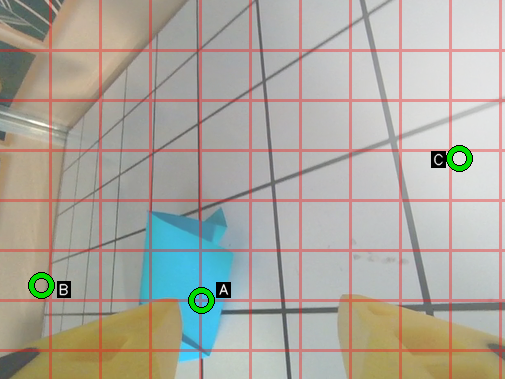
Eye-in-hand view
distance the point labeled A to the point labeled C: 214 millimeters
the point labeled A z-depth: 271 millimeters
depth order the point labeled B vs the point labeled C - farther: the point labeled B
